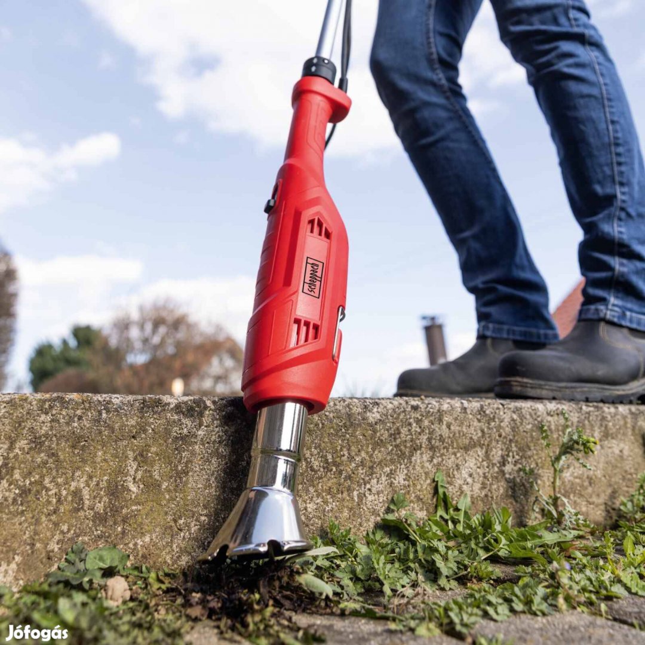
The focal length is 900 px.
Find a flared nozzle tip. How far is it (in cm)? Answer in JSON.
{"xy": [260, 527], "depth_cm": 68.5}
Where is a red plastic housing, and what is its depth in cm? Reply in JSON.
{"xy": [298, 267], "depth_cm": 77.4}
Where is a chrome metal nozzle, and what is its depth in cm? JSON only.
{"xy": [268, 490], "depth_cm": 71.3}
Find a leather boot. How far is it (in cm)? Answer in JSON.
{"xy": [461, 372], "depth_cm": 102.8}
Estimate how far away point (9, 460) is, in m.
0.735
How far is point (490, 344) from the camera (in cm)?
104.2
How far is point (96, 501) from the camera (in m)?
0.752
